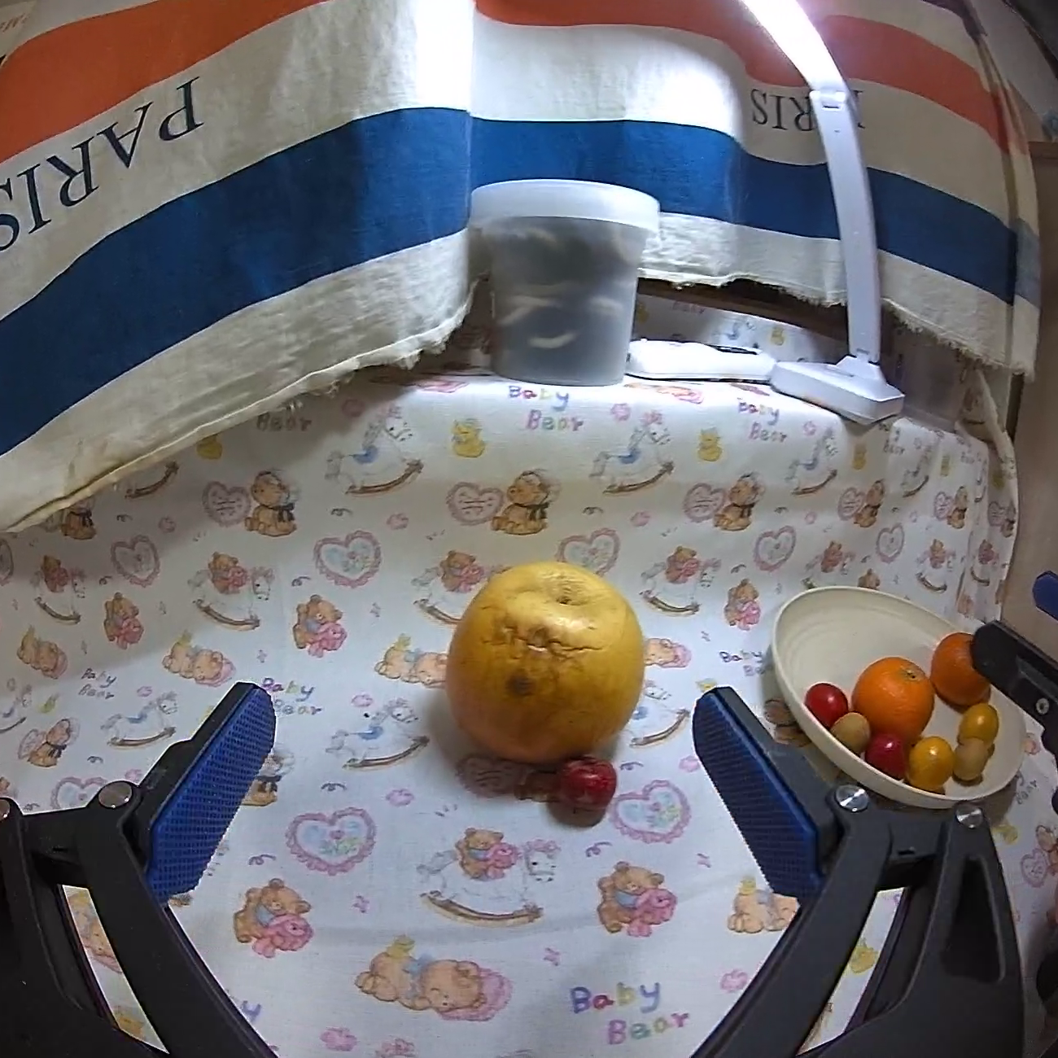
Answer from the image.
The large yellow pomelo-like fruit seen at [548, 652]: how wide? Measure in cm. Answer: Roughly 8.0 cm
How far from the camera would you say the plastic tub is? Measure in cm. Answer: Roughly 20.9 cm
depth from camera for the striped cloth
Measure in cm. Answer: Roughly 14.0 cm
